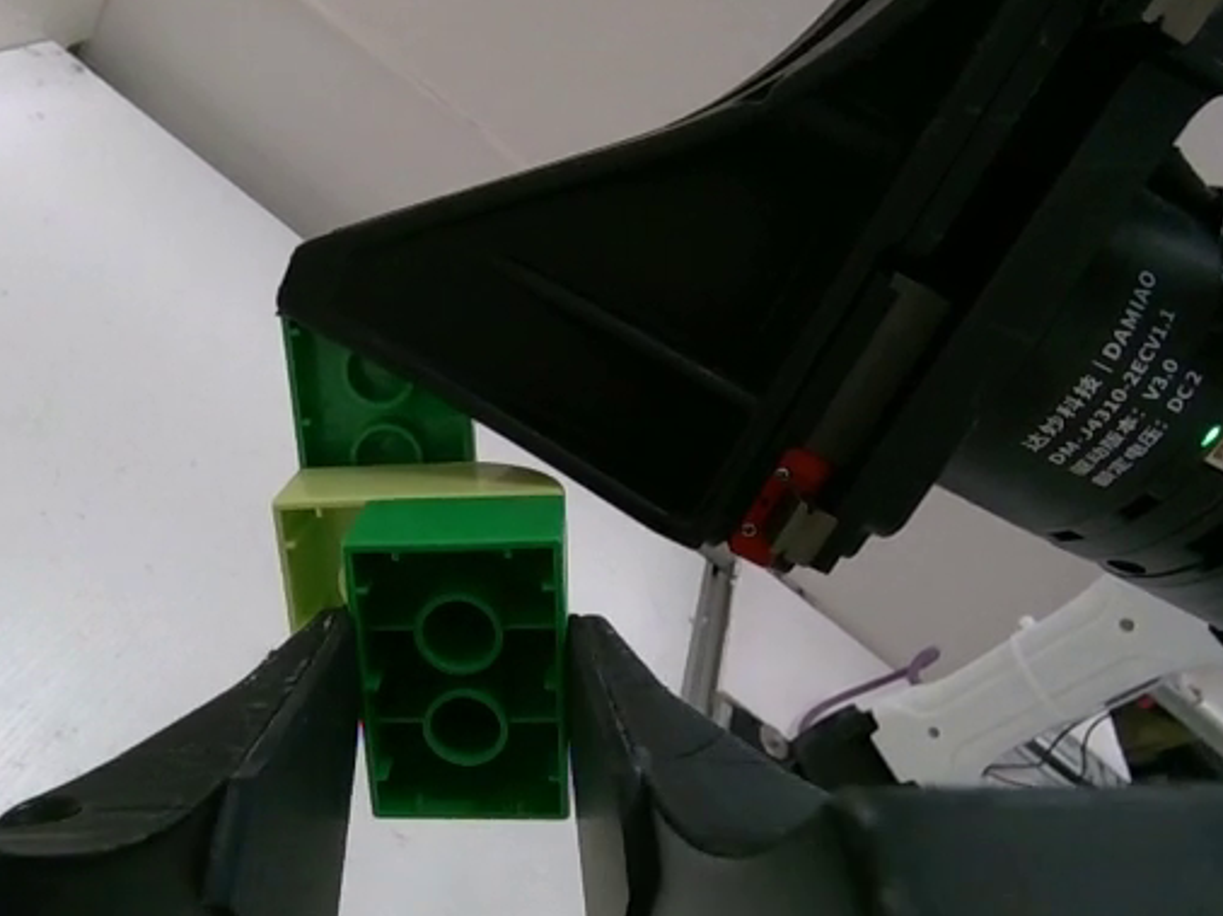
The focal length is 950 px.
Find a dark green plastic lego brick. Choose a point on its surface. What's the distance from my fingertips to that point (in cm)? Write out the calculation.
Where the fingertips would meet: at (460, 631), depth ≈ 14.9 cm
Dark green plastic lego brick: at (455, 581), depth ≈ 14.2 cm
Ahead = object depth - fingertip depth = 14.2 - 14.9 = -0.7 cm
Right of the fingertips ≈ 0.0 cm
Down from the fingertips ≈ -0.8 cm
Total distance = √(ahead² + right² + down²) = √((-0.7)² + 0.0² + (-0.8)²) = 1.1 cm
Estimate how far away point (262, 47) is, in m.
0.768
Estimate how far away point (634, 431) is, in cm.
15.0
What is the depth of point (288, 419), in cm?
64.8
